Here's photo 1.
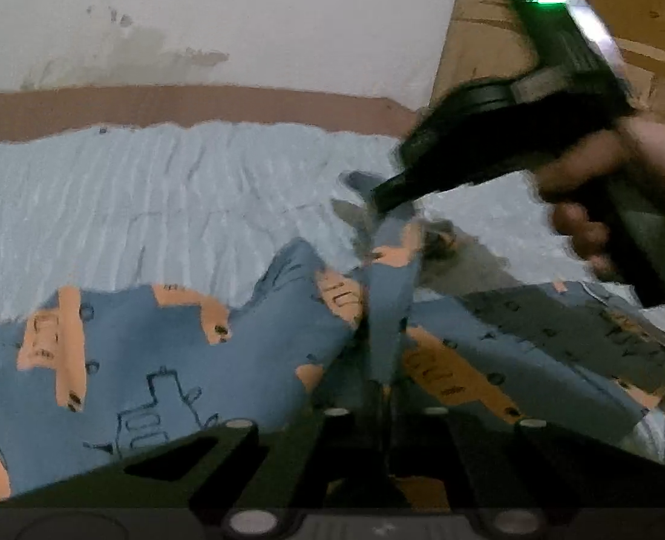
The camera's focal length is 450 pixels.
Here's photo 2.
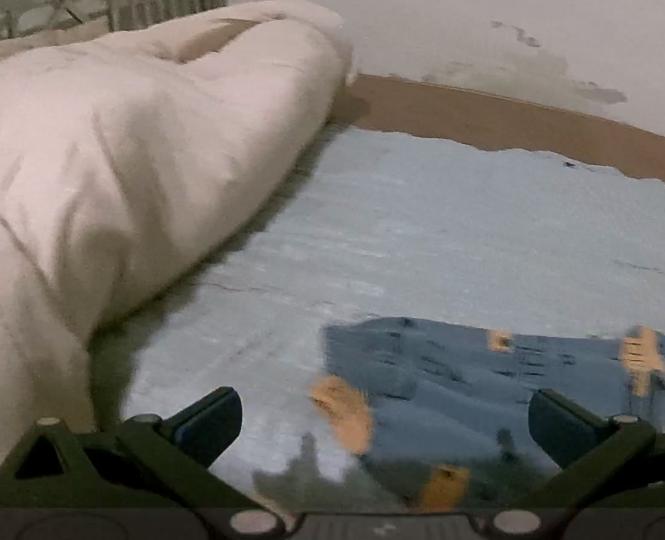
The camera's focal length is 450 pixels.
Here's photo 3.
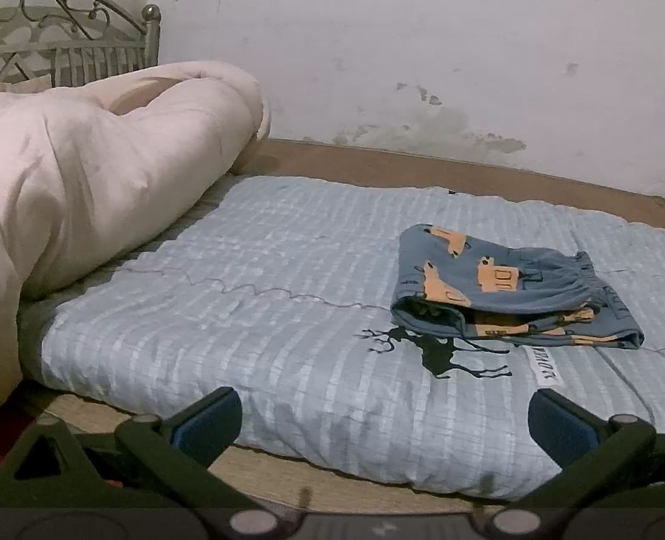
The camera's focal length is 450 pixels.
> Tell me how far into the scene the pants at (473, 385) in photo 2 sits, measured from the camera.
27.4 cm, roughly.
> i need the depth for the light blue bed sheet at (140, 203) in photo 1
It's 40.8 cm away.
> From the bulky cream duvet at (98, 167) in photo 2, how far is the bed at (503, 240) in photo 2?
Approximately 40.5 cm.
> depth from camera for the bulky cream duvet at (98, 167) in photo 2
It's about 27.7 cm away.
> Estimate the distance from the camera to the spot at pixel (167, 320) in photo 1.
Maybe 23.2 cm.
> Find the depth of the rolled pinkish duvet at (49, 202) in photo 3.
The depth is 33.2 cm.
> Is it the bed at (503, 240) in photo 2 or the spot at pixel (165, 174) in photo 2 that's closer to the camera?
The spot at pixel (165, 174) in photo 2.
